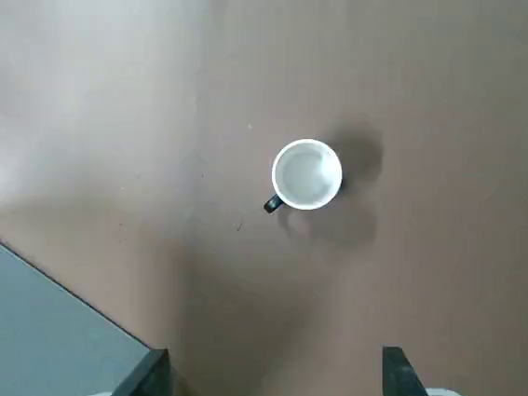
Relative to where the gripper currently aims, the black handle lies 28 mm to the left and 45 mm up.
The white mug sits 438 mm from the gripper's fingertips.
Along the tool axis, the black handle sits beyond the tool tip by 364 mm.
